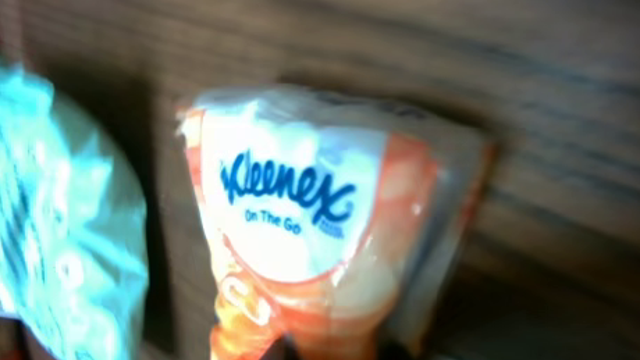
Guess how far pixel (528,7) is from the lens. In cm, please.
about 6.7 centimetres
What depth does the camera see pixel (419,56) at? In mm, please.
about 80 millimetres
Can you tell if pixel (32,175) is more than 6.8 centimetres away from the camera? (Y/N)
Y
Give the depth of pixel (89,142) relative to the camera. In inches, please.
about 4.7 inches
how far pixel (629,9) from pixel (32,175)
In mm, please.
about 143 millimetres
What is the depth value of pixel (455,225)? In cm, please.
about 8.1 centimetres
